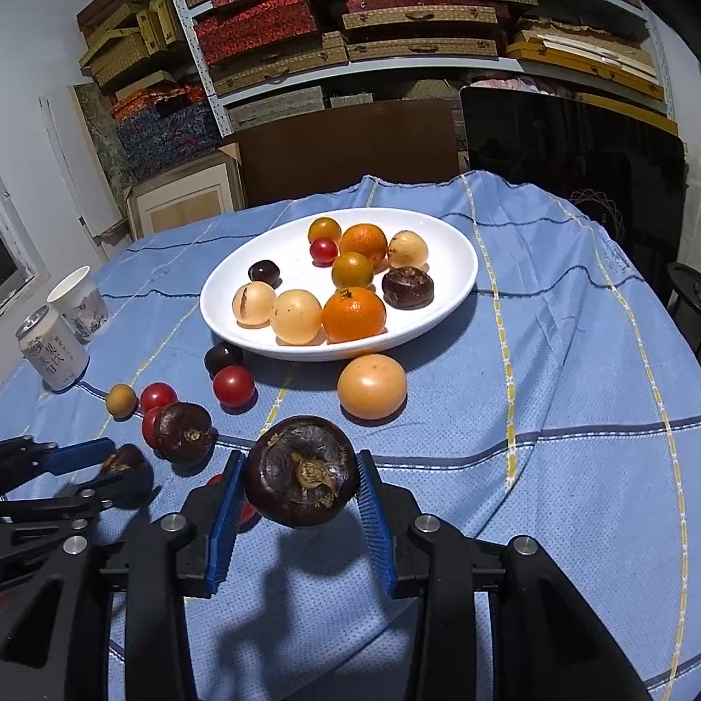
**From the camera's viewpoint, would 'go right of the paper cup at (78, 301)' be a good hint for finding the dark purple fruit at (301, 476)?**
yes

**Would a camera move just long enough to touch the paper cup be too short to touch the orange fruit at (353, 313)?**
no

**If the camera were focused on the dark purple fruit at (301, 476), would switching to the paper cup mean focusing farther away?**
yes

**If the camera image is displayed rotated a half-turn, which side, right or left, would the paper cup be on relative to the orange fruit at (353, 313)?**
right

